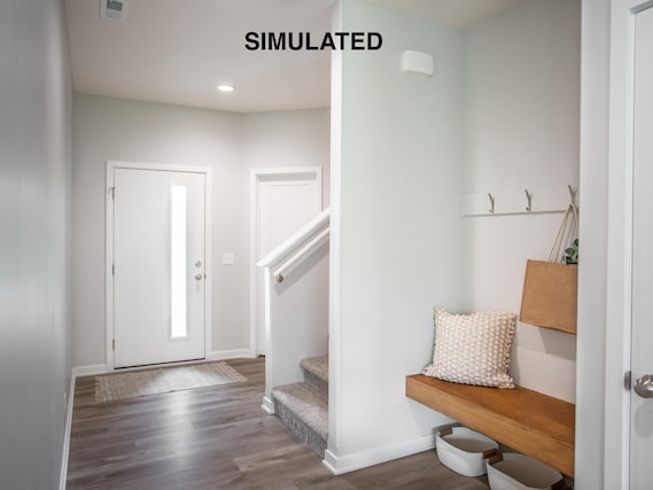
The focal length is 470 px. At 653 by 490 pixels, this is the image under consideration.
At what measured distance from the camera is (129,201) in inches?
188

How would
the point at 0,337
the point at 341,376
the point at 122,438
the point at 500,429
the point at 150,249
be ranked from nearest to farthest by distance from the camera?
the point at 0,337, the point at 500,429, the point at 341,376, the point at 122,438, the point at 150,249

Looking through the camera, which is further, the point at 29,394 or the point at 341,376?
the point at 341,376

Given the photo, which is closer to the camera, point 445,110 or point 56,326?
point 56,326

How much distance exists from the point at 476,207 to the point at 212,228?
10.2 ft

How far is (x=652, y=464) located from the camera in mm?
1555

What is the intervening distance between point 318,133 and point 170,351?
2764mm

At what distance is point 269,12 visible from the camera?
281 centimetres

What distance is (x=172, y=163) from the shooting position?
16.2ft

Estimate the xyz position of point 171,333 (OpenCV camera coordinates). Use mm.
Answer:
(-1609, 920, 4965)

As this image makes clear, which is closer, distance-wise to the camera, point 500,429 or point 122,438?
point 500,429

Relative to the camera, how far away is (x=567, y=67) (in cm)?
240

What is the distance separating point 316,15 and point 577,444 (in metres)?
2.61

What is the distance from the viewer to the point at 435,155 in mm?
2944

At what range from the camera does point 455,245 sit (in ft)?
9.91

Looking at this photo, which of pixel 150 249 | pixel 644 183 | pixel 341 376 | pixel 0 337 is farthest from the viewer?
pixel 150 249

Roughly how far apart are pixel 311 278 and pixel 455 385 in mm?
1579

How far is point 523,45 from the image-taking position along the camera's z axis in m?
2.65

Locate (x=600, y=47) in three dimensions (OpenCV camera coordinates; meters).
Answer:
(1.02, -0.74, 1.74)

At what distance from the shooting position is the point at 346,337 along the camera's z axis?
264cm

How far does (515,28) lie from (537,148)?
2.41ft

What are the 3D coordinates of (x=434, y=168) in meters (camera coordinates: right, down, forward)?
(0.68, -0.48, 2.94)

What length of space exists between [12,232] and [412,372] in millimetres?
2358
